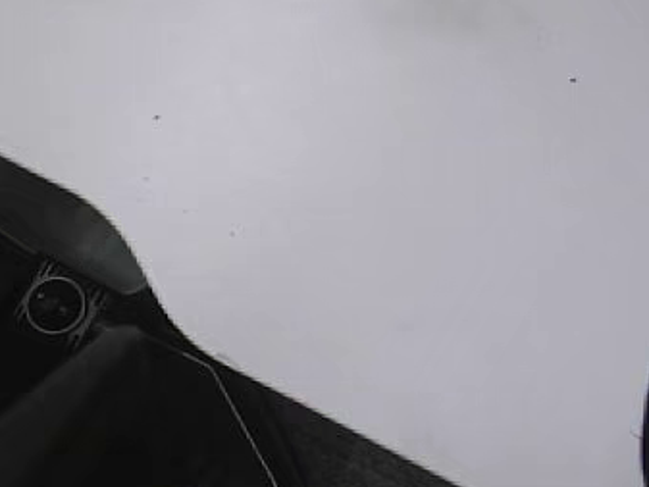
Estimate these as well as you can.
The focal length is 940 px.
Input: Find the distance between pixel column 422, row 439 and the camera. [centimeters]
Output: 26.2 centimeters.
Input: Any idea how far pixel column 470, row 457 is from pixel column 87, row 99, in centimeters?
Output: That's roughly 15.3 centimeters.
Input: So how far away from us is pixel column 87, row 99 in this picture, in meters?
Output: I'd say 0.289 meters.
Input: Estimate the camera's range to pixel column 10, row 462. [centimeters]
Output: Around 9.0 centimeters.
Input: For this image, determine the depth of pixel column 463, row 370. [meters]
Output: The depth is 0.263 meters.
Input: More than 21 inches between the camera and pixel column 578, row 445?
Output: no
